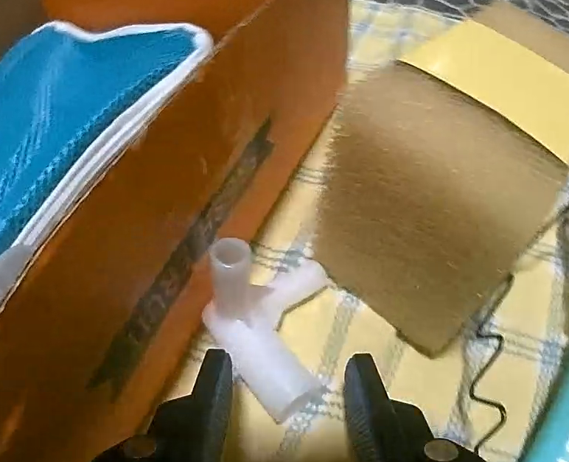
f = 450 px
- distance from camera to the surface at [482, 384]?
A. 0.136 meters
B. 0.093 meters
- A.
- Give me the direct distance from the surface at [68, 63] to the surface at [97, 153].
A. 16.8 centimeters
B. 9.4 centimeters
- B.
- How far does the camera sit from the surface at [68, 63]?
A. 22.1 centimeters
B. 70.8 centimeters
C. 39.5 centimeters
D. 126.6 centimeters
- A.
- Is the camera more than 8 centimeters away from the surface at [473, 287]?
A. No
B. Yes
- B.
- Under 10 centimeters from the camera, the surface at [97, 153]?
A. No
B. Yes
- A.
